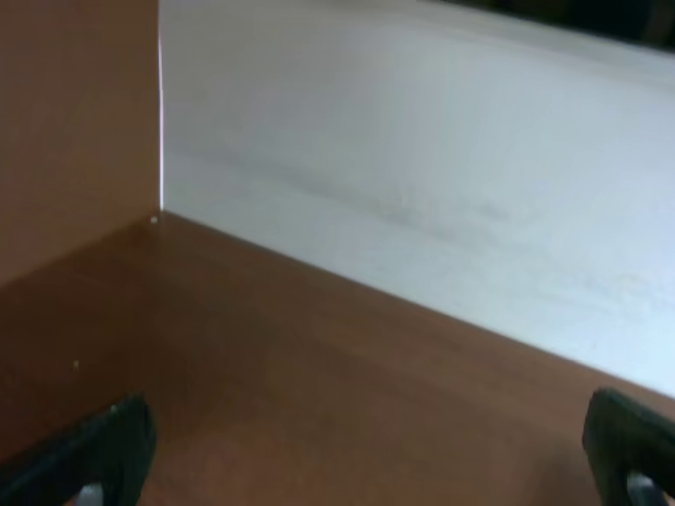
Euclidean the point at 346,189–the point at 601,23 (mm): 364
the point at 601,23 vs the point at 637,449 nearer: point at 637,449
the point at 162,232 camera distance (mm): 730
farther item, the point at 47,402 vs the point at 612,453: point at 47,402
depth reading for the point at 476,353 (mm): 584
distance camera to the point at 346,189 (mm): 641
